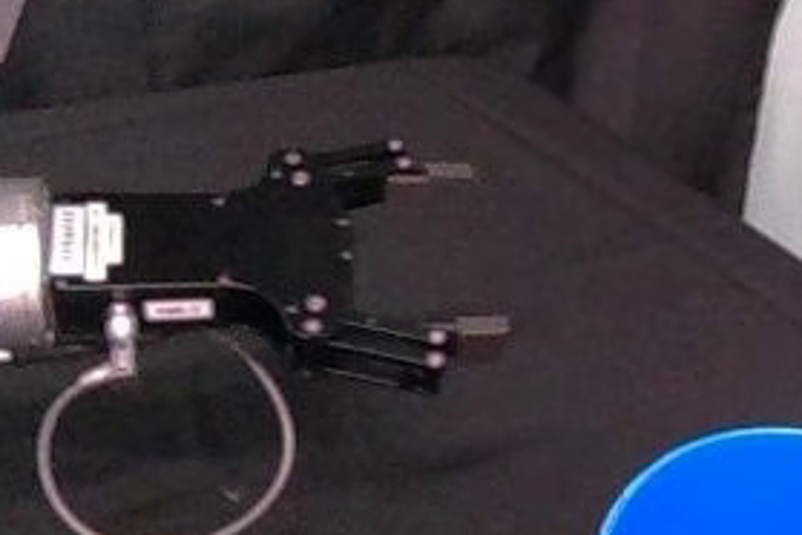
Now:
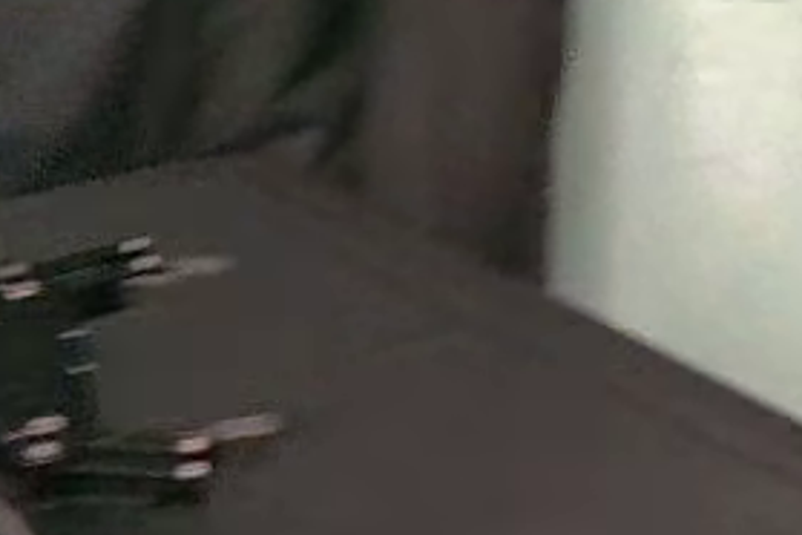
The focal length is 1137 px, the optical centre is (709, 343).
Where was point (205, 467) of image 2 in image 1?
[444, 357]
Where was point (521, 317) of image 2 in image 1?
[719, 243]
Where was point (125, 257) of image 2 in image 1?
[389, 155]
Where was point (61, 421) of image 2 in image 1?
[328, 300]
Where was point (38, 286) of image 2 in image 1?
[313, 174]
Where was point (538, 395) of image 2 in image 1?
[731, 322]
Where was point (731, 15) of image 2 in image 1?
out of view
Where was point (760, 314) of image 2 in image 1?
out of view
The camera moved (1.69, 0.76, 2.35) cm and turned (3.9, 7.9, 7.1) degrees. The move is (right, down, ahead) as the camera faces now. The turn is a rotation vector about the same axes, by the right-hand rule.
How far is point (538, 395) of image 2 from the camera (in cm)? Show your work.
Match in image 1: (731, 322)
Lens distortion: small
Without the rotation = (731, 322) rotated by (-3.9, -7.9, -7.1) degrees = (576, 407)
Disparity in x = 576 - 538 = 38 px
Pixels from centre = 576 - 709 = -133 px
Depth = (focal length * move right - pixels from centre * move ahead) / disparity = (1137 * 1.69 - (-133) * 2.35) / 38 = (1921.53 - (-312.55)) / 38 = 2234.08 / 38 = 58.8 cm
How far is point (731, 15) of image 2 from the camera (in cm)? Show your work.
Match in image 1: out of view, so can't triangulate
Depth: about 87.7 cm
